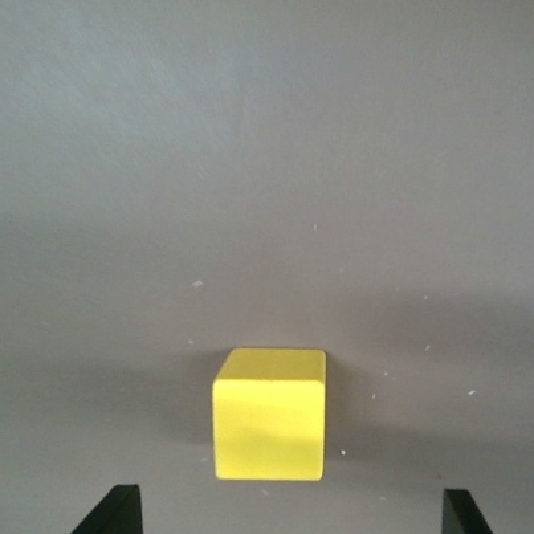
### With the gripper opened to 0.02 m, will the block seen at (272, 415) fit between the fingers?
No.

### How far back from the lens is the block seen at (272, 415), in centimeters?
~23.5 cm.

